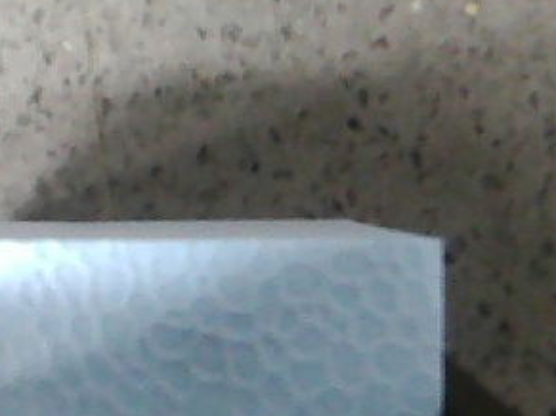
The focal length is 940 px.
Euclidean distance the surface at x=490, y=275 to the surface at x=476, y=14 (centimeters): 4.4
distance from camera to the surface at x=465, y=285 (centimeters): 16.5
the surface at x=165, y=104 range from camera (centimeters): 16.1
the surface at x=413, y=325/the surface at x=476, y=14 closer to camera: surface at x=413, y=325
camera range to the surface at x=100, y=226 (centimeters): 13.4
